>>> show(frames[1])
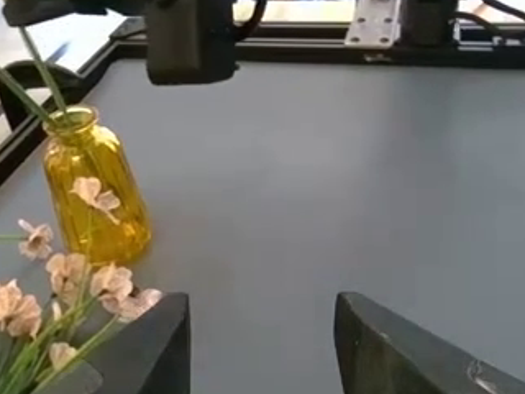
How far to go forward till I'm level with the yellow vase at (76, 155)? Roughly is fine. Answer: About 25 centimetres
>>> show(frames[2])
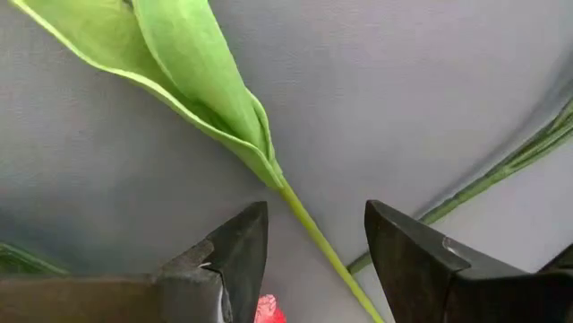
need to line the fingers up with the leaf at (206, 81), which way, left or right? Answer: Left
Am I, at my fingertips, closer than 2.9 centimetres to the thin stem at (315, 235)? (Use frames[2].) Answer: Yes
